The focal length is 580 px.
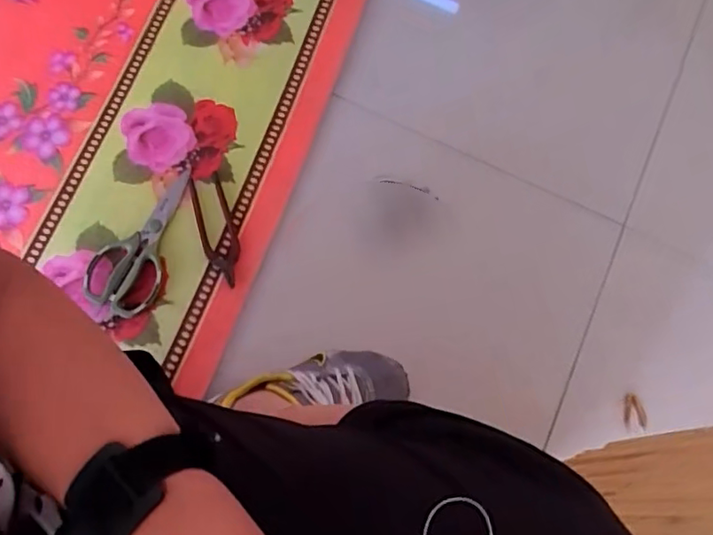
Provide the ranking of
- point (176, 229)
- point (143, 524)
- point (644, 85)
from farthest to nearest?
point (644, 85)
point (176, 229)
point (143, 524)

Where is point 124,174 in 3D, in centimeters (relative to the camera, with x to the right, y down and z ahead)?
(-32.1, -12.9, 76.8)

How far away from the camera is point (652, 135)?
2.815 feet

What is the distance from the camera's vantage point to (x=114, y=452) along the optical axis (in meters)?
0.243

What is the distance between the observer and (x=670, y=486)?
21.34 inches

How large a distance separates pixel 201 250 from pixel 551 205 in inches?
19.24

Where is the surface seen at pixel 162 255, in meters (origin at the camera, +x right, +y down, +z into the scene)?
(-0.259, -0.017, 0.751)

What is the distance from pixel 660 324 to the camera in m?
0.889

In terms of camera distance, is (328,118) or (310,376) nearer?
(310,376)

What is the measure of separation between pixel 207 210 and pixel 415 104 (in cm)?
100.4

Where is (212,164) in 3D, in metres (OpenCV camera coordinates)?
(-0.207, -0.148, 0.806)

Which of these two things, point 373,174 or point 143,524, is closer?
point 143,524

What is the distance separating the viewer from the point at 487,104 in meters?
1.672

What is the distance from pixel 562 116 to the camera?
1586 millimetres

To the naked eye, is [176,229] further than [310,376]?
Yes

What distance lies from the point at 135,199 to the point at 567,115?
122.4 centimetres

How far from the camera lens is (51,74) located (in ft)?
2.623

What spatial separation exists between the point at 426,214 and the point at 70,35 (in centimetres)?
59.0

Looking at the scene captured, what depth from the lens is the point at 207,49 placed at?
0.859 m

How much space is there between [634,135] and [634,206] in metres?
0.103

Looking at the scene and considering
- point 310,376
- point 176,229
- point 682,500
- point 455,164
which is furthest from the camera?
point 455,164

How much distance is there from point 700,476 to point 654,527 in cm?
9.6

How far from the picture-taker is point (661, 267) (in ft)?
2.876
